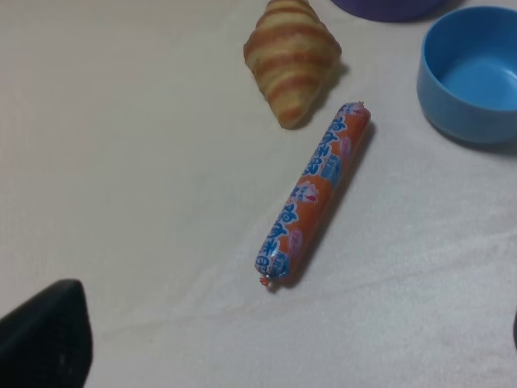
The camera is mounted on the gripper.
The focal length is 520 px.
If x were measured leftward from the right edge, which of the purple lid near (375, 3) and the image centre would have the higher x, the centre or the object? the centre
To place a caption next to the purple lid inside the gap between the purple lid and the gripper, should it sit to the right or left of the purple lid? left
